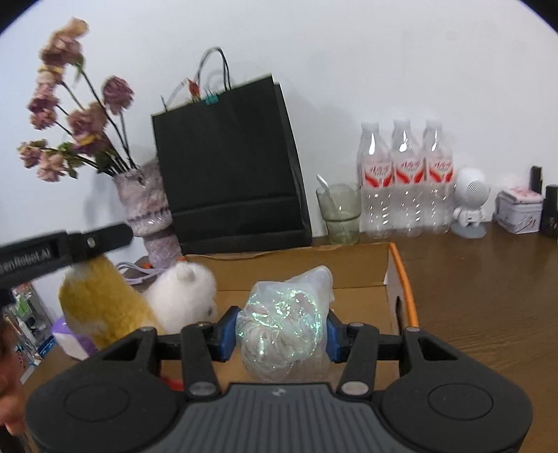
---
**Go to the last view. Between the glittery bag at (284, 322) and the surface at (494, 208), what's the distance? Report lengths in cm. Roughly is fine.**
approximately 60 centimetres

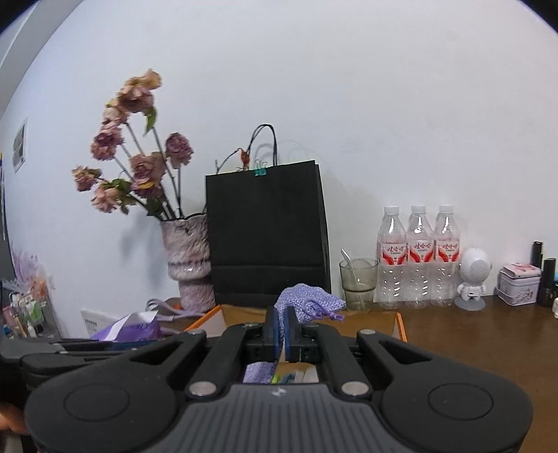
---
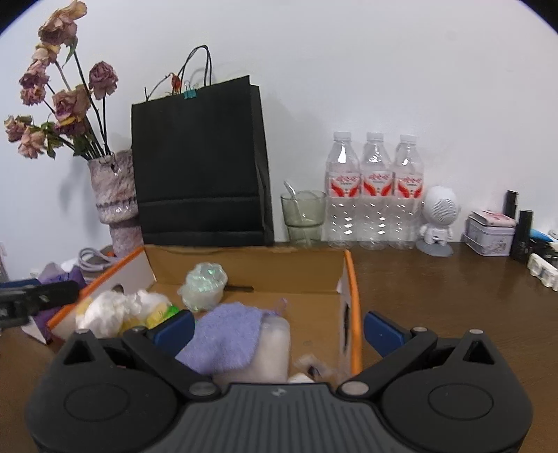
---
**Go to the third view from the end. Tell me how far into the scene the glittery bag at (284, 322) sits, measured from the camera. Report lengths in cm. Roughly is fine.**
approximately 11 centimetres

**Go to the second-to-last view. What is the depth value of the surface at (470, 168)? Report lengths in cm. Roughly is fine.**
approximately 44 centimetres

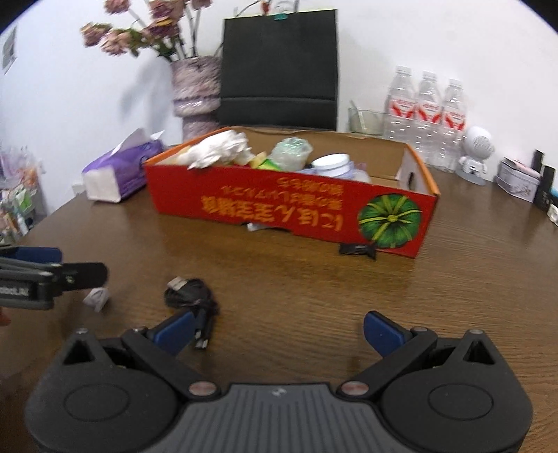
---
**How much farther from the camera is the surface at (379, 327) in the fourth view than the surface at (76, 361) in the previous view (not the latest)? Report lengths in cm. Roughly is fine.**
5 centimetres

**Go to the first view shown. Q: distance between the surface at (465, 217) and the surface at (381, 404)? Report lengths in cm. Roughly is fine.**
approximately 51 centimetres

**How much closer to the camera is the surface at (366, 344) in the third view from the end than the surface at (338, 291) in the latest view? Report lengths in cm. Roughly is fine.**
12 centimetres

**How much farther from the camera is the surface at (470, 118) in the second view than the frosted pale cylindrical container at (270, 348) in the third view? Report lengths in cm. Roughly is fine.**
19 centimetres

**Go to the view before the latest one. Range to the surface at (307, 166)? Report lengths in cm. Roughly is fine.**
approximately 49 centimetres

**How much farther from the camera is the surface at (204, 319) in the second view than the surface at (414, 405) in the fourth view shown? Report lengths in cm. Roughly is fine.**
38 centimetres

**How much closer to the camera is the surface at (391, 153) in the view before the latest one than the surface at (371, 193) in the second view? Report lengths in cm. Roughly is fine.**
9 centimetres

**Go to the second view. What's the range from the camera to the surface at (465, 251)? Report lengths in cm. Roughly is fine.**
approximately 49 centimetres

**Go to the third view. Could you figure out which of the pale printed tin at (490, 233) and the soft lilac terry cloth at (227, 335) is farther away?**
the pale printed tin

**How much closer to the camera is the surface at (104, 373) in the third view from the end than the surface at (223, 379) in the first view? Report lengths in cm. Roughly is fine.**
21 centimetres

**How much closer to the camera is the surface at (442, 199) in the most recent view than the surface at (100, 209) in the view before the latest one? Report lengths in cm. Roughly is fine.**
10 centimetres

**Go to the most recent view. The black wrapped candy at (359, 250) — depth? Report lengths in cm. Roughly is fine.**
approximately 23 centimetres

